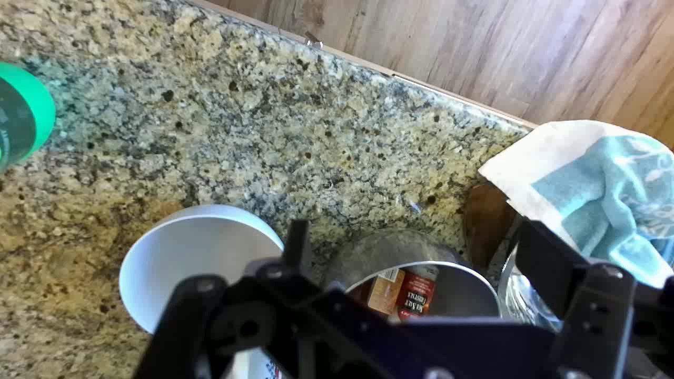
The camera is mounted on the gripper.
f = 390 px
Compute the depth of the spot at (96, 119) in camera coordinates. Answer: Roughly 36.9 cm.
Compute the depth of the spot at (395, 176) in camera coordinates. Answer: Roughly 45.0 cm.
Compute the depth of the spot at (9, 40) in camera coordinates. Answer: Roughly 33.1 cm.
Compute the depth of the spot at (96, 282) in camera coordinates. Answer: Roughly 44.6 cm.
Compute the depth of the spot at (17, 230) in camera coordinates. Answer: Roughly 40.5 cm.
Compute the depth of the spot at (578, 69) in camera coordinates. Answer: Roughly 133.3 cm.
